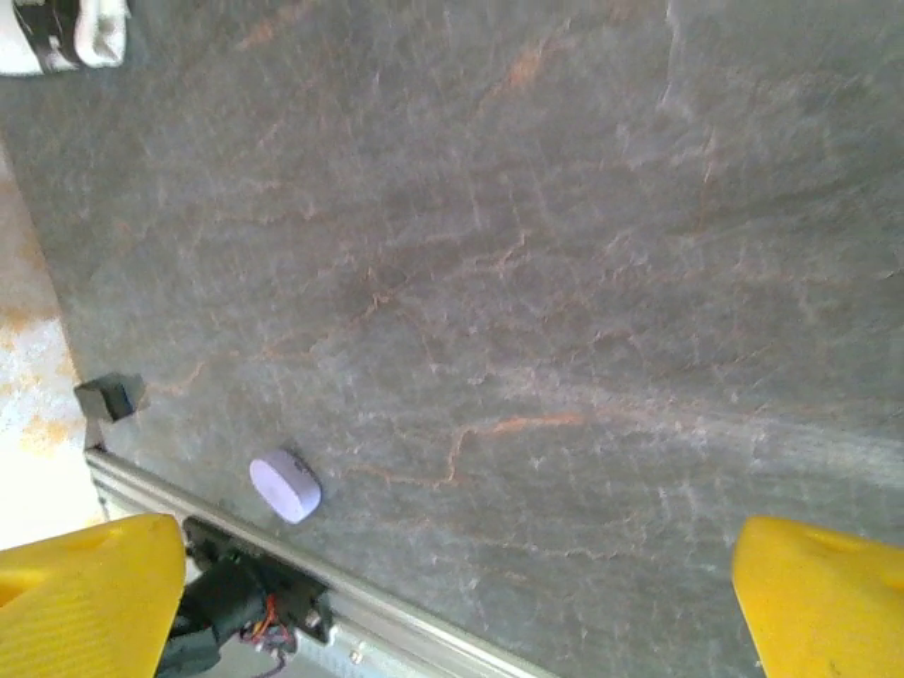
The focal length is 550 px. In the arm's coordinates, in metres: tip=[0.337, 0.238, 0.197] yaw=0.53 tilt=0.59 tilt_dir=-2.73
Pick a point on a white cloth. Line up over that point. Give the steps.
White cloth: pixel (48, 36)
Where the gripper would land: (695, 286)
Error right in the picture: about -0.412 m
Error up in the picture: about 0.115 m
Picture right, in the arm's axes = (cos(yaw), sin(yaw)) = (cos(0.53), sin(0.53)) = (0.863, 0.506)
Picture up, in the arm's axes = (-sin(yaw), cos(yaw)) = (-0.506, 0.863)
Move = error right * picture right + error up * picture up = -0.412 * (0.863, 0.506) + 0.115 * (-0.506, 0.863) = (-0.414, -0.109) m
New position = tip + move = (0.337, 0.238) + (-0.414, -0.109) = (-0.077, 0.129) m
Length of the move = sqrt((-0.414)^2 + (-0.109)^2) = 0.428 m
Already lined up (within 0.02 m)? 0.428 >= 0.02, so no
